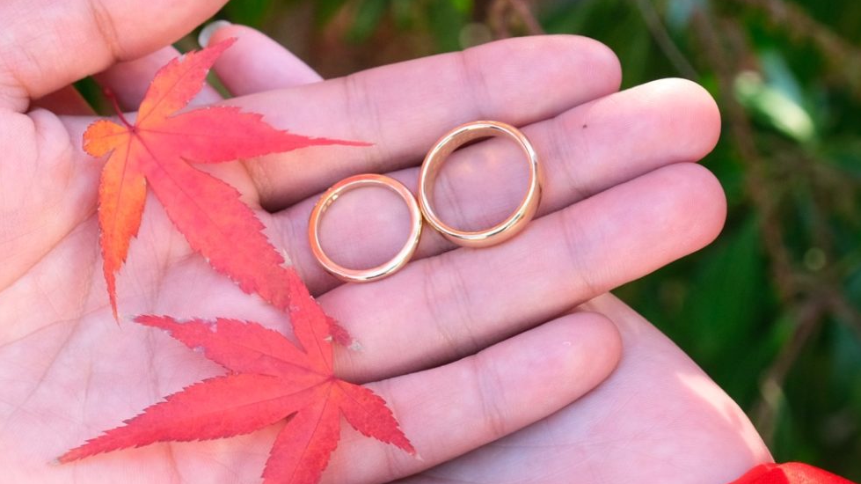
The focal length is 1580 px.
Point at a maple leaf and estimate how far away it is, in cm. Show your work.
Position in the image: (263, 404)
Edges: (63, 455), (395, 418)
Size in pixels = √((395 − 63)² + (455 − 418)²) = 334 px
True size ≈ 5.5 cm
Distance = focal length × true size / size in pixels = 1580 × 5.5 / 334 = 26.0 cm
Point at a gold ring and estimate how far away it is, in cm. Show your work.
Position in the image: (494, 229)
Edges: (465, 125), (494, 245)
Size in pixels = √((494 − 465)² + (245 − 125)²) = 123 px
True size ≈ 2.2 cm
Distance = focal length × true size / size in pixels = 1580 × 2.2 / 123 = 28.3 cm
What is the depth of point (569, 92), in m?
0.292
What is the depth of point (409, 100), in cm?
29.4
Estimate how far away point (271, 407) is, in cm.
26.3
